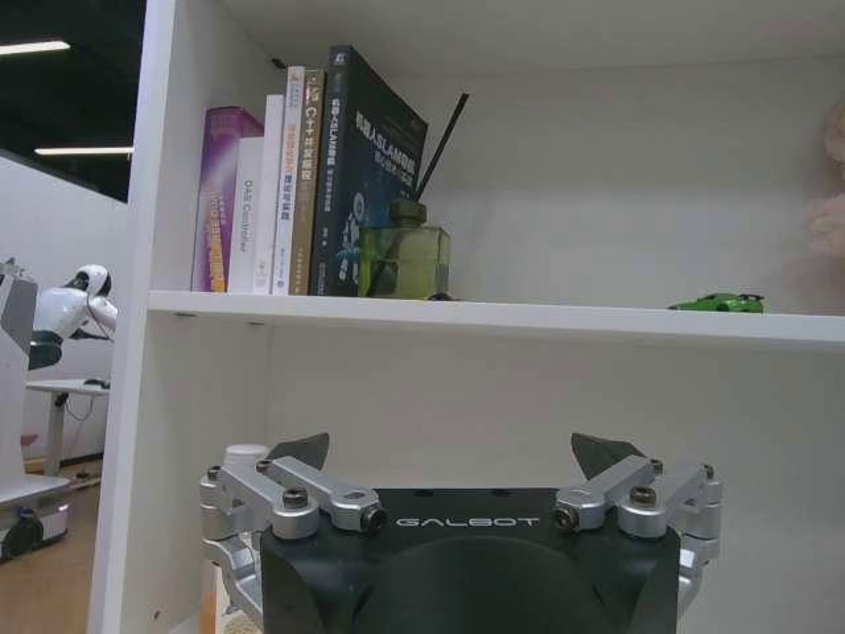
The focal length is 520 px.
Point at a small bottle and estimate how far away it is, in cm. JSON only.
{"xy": [403, 254], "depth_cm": 53.8}
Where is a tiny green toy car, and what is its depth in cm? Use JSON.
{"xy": [722, 303], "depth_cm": 42.9}
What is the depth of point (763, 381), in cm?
57.1
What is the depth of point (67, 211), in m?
3.865
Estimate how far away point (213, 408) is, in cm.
57.6
